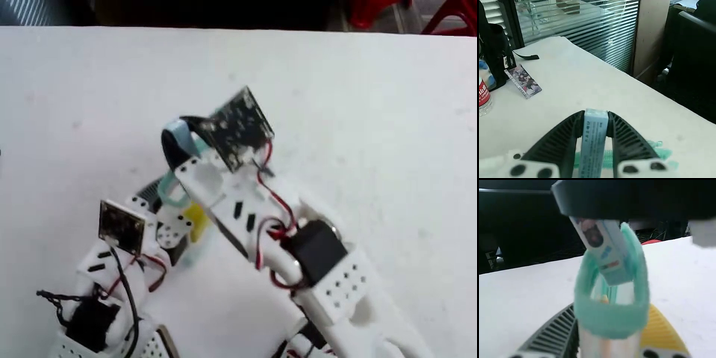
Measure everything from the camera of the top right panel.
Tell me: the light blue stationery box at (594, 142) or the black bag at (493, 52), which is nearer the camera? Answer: The light blue stationery box
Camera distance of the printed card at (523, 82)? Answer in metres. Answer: 0.442 metres
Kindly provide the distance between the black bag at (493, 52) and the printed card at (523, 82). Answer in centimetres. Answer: 9.9 centimetres
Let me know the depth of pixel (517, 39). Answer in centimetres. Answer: 60.7 centimetres
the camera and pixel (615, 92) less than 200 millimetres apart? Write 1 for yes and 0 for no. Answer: 0
